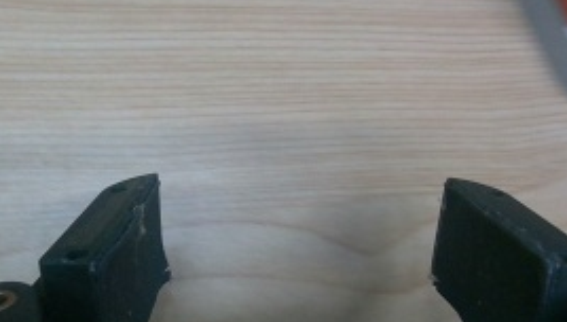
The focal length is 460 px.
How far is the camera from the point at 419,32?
161 mm

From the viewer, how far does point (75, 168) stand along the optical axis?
11.7cm

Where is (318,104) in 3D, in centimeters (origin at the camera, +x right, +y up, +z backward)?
(1.0, 1.7, -14.0)

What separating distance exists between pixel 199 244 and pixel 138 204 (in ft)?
0.114

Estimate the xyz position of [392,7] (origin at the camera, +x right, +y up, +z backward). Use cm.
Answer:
(3.7, 5.3, -16.5)

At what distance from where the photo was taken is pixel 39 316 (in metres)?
0.059

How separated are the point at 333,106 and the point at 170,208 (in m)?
0.057

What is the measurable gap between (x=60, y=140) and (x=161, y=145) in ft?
0.088

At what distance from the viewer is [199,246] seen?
11.3cm

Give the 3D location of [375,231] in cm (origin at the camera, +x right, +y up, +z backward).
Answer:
(2.4, -1.9, -12.3)

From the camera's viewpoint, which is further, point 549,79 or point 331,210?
point 549,79

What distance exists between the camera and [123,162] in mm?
120

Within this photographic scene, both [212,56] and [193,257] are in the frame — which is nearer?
[193,257]

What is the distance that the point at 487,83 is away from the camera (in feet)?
0.508

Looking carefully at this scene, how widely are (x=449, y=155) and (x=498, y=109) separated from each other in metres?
0.027

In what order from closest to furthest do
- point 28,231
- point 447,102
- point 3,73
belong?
point 28,231 → point 3,73 → point 447,102

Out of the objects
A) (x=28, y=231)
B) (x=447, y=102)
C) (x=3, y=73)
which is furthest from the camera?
(x=447, y=102)

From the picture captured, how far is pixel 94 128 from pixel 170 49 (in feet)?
0.114

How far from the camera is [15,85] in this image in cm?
12.6

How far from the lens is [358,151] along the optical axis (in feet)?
0.441

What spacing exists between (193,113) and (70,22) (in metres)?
0.049

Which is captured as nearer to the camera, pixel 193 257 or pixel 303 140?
pixel 193 257

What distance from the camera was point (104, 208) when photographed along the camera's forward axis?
79 millimetres
